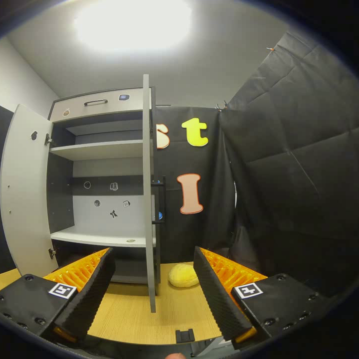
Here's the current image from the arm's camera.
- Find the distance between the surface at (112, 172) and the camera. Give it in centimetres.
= 85
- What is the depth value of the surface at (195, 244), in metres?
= 1.14
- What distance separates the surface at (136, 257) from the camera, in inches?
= 30
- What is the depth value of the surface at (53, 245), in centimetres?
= 51
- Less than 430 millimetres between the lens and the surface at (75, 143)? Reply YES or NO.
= NO
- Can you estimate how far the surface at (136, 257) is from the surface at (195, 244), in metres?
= 0.54
